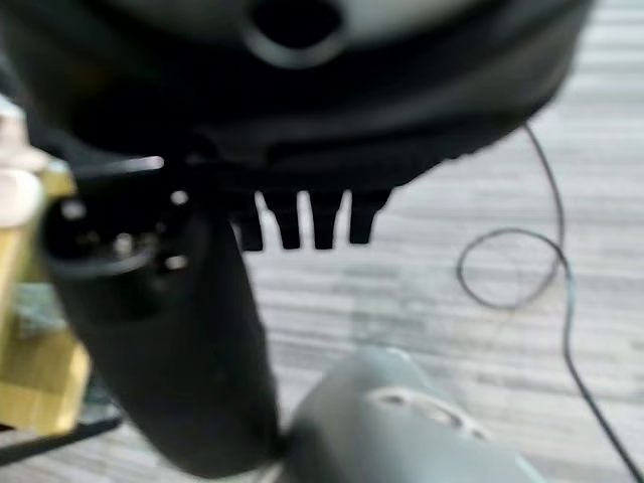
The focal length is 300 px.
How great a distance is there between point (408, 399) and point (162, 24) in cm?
12.5

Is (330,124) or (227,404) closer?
(330,124)

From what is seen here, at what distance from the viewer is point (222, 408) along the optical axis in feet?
0.260

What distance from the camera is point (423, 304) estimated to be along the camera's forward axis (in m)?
0.564

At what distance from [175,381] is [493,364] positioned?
57.3cm

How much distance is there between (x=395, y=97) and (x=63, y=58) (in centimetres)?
5.0

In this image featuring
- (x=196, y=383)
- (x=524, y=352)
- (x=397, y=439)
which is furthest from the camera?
(x=524, y=352)

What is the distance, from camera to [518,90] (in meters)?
0.052

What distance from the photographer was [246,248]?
12.2cm

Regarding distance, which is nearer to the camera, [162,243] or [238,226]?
[162,243]

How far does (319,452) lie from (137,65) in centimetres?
10.9

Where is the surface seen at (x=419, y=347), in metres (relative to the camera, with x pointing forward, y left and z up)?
(0.548, -0.176, -0.173)

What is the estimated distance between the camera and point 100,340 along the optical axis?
0.208 ft

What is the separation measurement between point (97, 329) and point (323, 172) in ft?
0.185

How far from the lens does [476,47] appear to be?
4.5 centimetres

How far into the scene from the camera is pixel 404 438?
0.094 metres

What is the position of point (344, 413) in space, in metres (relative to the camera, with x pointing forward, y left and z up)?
(0.109, -0.008, -0.058)

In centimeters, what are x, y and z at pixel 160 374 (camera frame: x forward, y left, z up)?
(6.9, 3.7, -2.8)

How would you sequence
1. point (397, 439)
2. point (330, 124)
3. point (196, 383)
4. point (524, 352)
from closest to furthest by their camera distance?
point (330, 124)
point (196, 383)
point (397, 439)
point (524, 352)

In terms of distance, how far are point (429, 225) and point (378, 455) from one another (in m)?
0.555

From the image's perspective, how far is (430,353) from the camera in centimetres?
54.1

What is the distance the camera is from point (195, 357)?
0.225 ft

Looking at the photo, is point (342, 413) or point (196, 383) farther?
point (342, 413)
